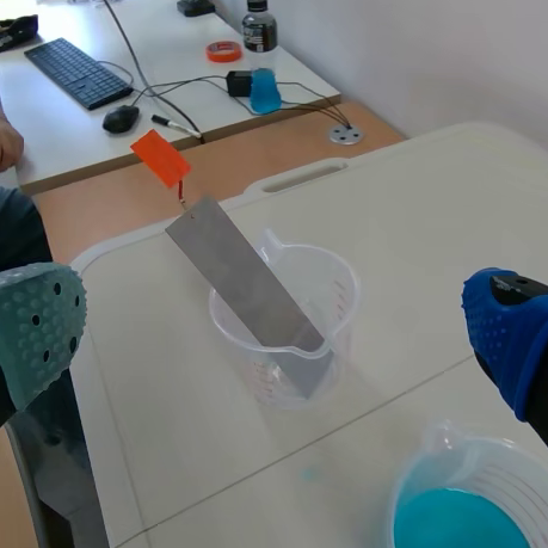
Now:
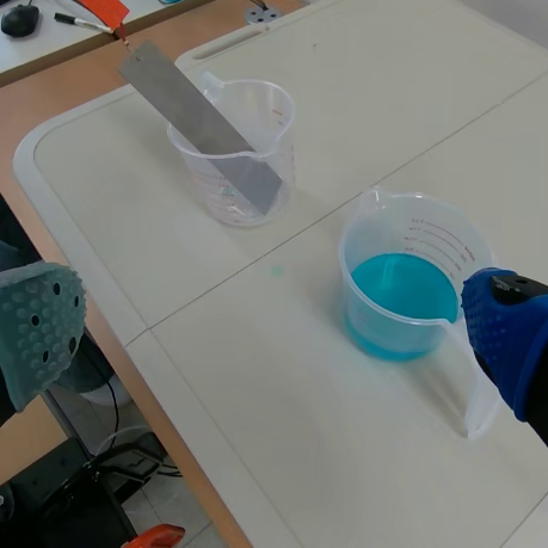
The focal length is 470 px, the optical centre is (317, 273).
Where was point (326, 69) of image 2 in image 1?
[402, 219]
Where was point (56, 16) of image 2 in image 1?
[153, 117]
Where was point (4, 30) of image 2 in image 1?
[104, 126]
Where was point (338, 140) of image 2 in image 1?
[406, 307]
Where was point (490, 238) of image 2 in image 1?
out of view
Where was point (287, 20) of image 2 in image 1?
[365, 160]
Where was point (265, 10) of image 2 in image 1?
[349, 129]
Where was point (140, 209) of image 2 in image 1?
[172, 362]
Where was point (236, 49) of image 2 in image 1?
[310, 186]
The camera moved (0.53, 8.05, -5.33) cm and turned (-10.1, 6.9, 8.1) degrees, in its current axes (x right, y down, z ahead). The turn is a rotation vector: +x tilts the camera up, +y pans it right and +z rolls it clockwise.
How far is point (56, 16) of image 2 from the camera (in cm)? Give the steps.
Match in image 1: (153, 117)
Lens distortion: too large to triangulate
Estimated depth ≈ 92.2 cm
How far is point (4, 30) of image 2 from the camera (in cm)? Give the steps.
Match in image 1: (104, 126)
Lens distortion: too large to triangulate
Estimated depth ≈ 88.9 cm
